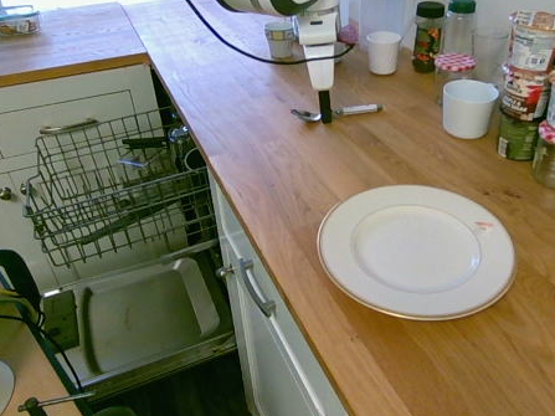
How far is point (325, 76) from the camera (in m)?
0.823
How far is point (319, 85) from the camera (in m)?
0.830
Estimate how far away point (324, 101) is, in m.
0.902
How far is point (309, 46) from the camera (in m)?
0.813
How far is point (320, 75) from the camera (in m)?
0.821
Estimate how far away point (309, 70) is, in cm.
81.7
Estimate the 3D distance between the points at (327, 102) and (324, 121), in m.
0.044
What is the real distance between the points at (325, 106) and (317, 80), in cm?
9.2
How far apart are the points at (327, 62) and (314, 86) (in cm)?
4.7
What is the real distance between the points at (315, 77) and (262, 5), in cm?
14.7
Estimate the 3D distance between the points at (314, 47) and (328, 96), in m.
0.111
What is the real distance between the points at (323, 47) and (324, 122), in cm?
16.9
